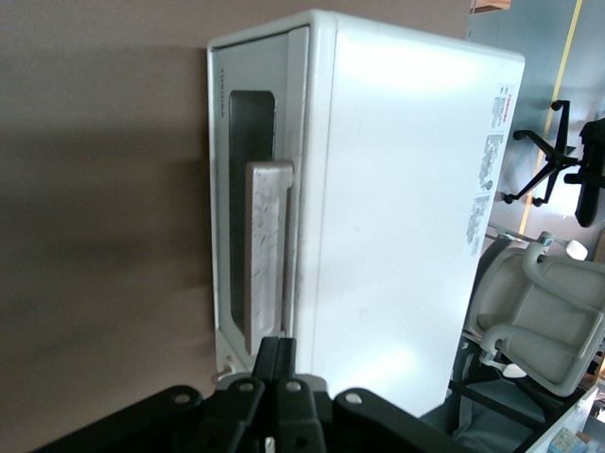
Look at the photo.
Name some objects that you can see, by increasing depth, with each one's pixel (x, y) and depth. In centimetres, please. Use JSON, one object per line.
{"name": "white toaster oven", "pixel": [355, 162], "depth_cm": 22.8}
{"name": "gray plastic chair", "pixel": [545, 313], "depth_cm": 126.9}

